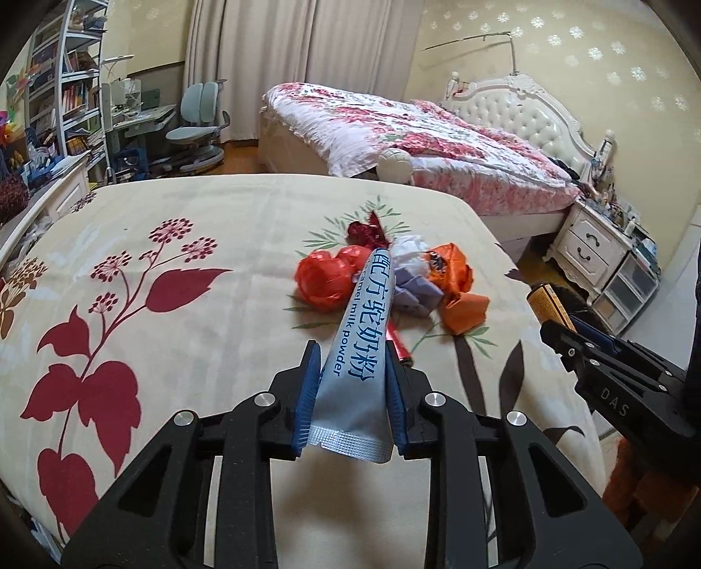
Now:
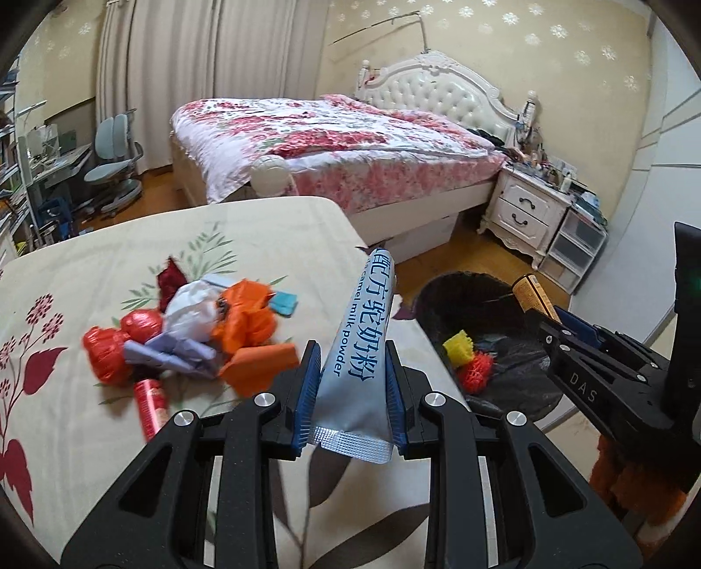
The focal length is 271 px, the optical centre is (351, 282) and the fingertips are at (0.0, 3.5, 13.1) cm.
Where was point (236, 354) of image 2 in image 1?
[461, 294]
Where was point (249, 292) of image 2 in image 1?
[457, 253]
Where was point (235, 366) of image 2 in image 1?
[462, 302]
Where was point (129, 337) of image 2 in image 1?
[354, 266]
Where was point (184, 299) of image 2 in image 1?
[412, 246]
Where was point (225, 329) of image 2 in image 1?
[446, 276]
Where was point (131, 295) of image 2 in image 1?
[313, 236]
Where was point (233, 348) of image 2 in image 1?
[457, 290]
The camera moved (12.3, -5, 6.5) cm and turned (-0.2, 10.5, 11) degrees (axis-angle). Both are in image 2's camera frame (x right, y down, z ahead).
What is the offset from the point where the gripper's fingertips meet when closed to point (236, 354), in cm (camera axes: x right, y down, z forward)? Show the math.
Match in image 1: (461, 294)
Lens distortion: too large to triangulate
Estimated depth ≈ 15.5 cm
Right of the camera ≈ -7.2 cm
Down from the camera ≈ 4.5 cm
Offset = (right, down, depth) - fingertips = (-7.2, 4.5, 15.5) - (0.0, 3.5, 13.1) = (-7.2, 1.0, 2.4) cm
Would closing now pinch that exact spot? no
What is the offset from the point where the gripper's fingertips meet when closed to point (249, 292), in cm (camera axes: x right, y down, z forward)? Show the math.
Match in image 1: (457, 253)
Lens distortion: too large to triangulate
Estimated depth ≈ 18.9 cm
Right of the camera ≈ -7.5 cm
Down from the camera ≈ 0.7 cm
Offset = (right, down, depth) - fingertips = (-7.5, 0.7, 18.9) - (0.0, 3.5, 13.1) = (-7.5, -2.8, 5.8) cm
Would closing now pinch that exact spot? no
